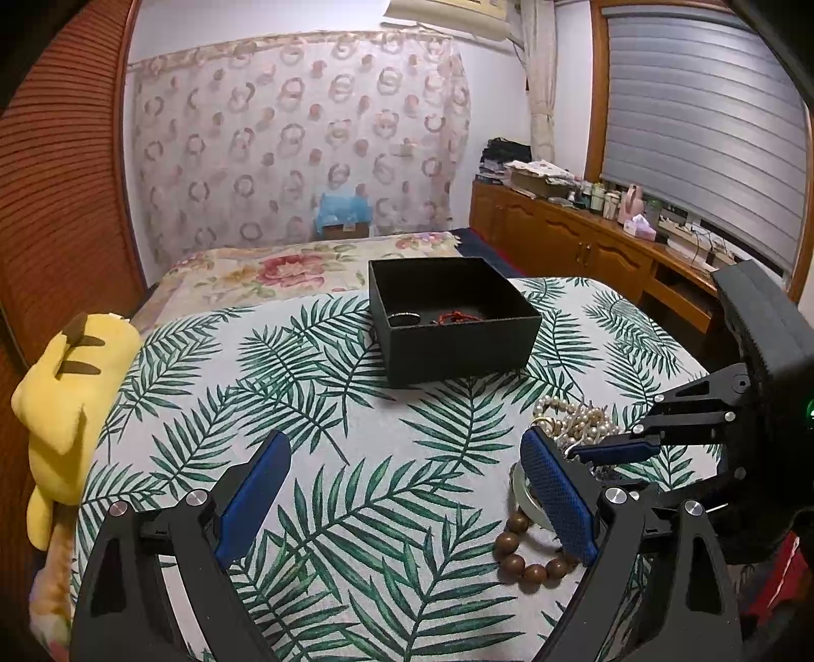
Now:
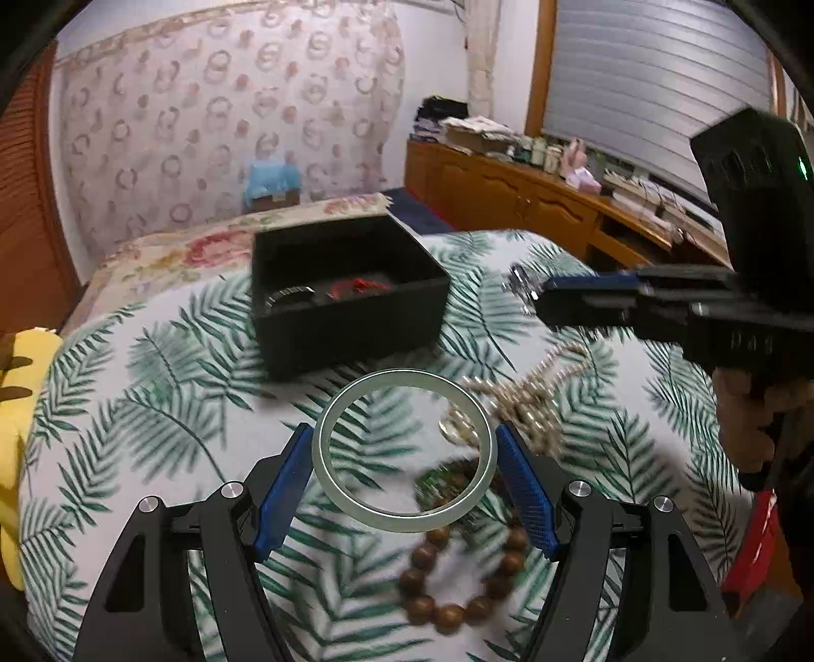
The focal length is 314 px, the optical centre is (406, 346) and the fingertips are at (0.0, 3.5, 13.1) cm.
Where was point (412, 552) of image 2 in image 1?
[507, 523]
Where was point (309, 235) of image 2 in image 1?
[413, 267]
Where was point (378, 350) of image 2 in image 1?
[479, 369]
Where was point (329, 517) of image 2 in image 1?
[439, 493]
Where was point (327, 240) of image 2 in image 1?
[429, 274]
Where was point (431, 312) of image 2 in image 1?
[525, 343]
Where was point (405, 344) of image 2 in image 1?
[502, 366]
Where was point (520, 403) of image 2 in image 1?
[588, 419]
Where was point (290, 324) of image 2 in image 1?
[413, 340]
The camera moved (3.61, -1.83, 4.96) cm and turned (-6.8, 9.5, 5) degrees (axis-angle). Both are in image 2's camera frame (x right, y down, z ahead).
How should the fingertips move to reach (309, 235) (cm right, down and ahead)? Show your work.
Match in image 1: (413, 267)
Lens distortion: too large to triangulate
Depth by eye ≈ 25.8 cm
Right of the camera ≈ -8.7 cm
Down from the camera ≈ -10.0 cm
Offset = (right, down, depth) - fingertips = (-8.7, -10.0, 25.8) - (0.0, 3.5, 13.1) = (-8.7, -13.5, 12.7) cm
Would the fingertips close on that exact spot? no
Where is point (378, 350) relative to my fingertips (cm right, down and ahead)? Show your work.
Match in image 1: (479, 369)
Lens distortion: small
With the camera's turn undone = (479, 369) rotated by (6.8, -9.5, -5) degrees = (426, 327)
Shift in x = 426 - 378 = 48 px
Pixels from centre = 426 - 406 = 20 px
Depth = (focal length × move right - pixels from centre × move ahead) / shift = (314 × 3.61 - 20 × 4.96) / 48 = (1133.54 - 99.2) / 48 = 1034.34 / 48 = 21.5 cm
Right of the camera = (x - centre x) × depth / focal length = (378 - 406) × 21.5 / 314 = -1.9 cm
Down from the camera = (y - centre y) × depth / focal length = (350 - 346) × 21.5 / 314 = 0.3 cm
Offset = (right, down, depth) - fingertips = (-1.9, 0.3, 21.5) - (0.0, 3.5, 13.1) = (-1.9, -3.2, 8.4) cm
Would the fingertips close on that exact spot? no
